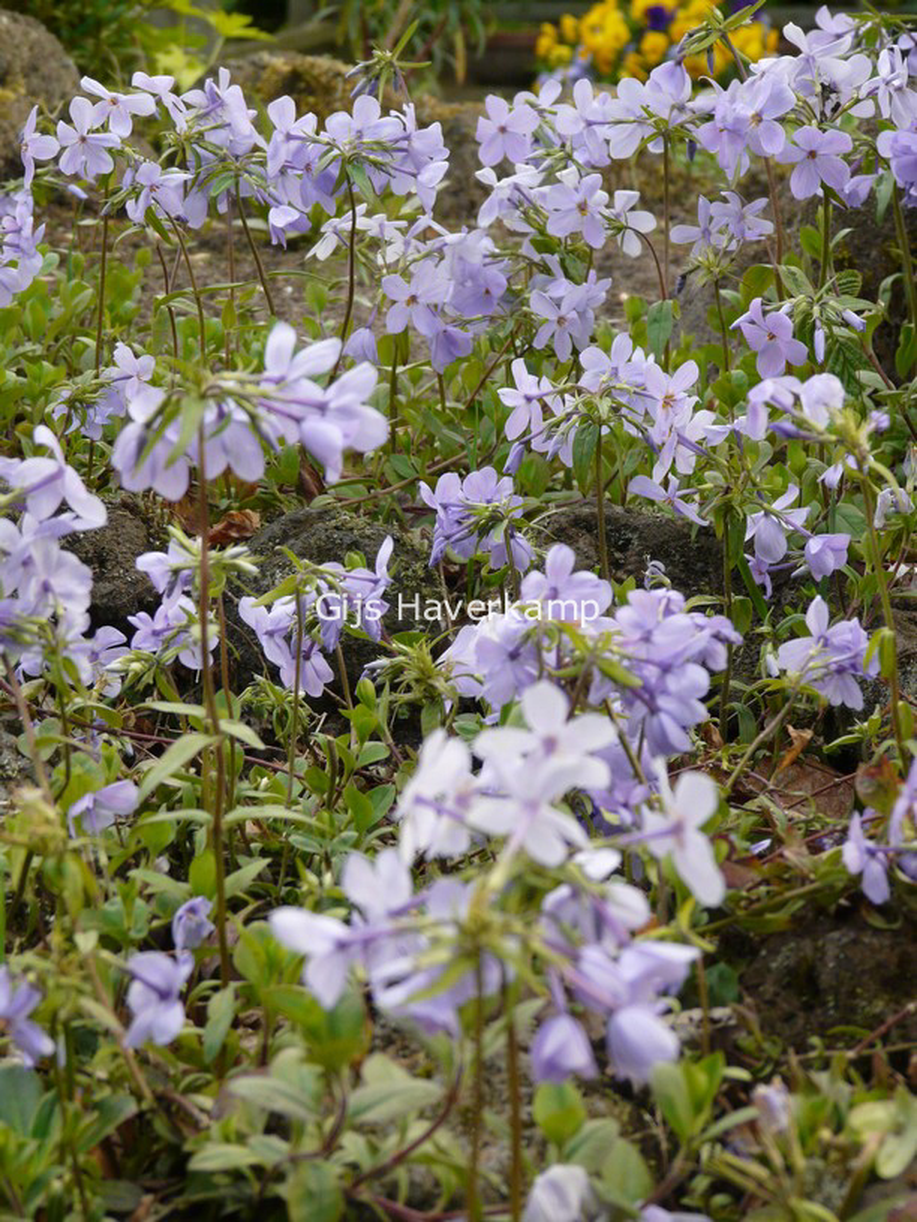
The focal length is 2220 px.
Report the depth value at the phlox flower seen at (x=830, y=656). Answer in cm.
89.7 cm.
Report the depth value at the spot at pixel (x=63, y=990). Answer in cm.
72.2 cm.
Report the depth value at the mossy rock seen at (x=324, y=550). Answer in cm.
113.8 cm.
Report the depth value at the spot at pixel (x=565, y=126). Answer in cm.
114.5 cm.
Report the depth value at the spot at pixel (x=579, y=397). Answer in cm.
98.4 cm.
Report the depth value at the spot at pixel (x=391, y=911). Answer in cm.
65.6 cm.
